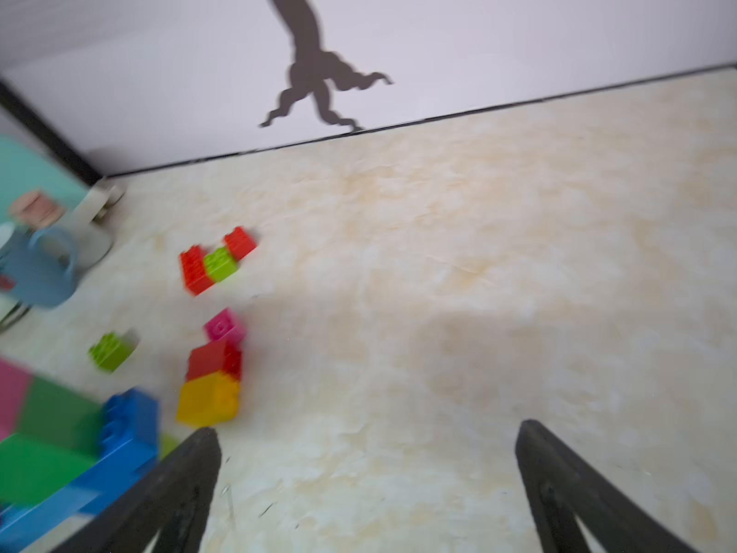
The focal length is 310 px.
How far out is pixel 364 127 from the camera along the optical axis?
0.549 metres

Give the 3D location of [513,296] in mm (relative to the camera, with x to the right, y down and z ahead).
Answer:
(136, 16, 292)

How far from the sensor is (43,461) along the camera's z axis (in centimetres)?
15.0

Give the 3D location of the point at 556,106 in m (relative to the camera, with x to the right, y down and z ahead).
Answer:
(0.262, -0.222, 0.425)

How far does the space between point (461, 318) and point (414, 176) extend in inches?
8.28

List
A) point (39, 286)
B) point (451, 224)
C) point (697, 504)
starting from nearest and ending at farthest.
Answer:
point (697, 504) < point (451, 224) < point (39, 286)

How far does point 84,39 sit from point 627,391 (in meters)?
0.844

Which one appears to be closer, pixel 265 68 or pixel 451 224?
pixel 451 224

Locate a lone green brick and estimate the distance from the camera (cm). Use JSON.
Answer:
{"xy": [112, 351], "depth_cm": 35.9}

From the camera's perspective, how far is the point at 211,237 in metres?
0.464

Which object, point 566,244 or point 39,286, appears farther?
point 39,286

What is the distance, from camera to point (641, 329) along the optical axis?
24.9cm

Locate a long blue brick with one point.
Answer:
[129, 430]

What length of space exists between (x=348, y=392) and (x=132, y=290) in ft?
1.197

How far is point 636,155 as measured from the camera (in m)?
0.344

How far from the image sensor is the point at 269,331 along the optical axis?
1.124 feet

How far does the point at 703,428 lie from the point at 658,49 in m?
0.464

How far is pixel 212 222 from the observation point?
48.4 centimetres

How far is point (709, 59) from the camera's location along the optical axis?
0.409m
